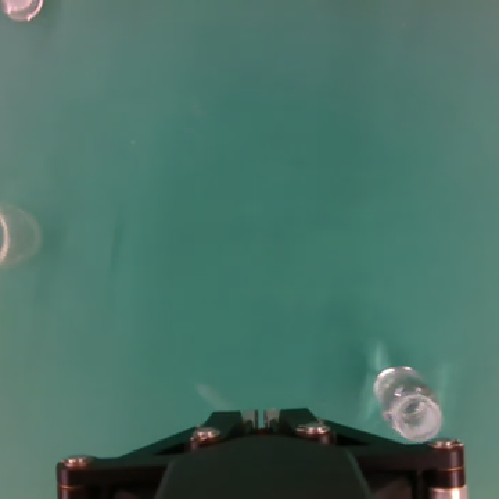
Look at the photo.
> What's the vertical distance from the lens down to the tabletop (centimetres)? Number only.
55.6
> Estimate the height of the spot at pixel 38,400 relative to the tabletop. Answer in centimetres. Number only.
0.0
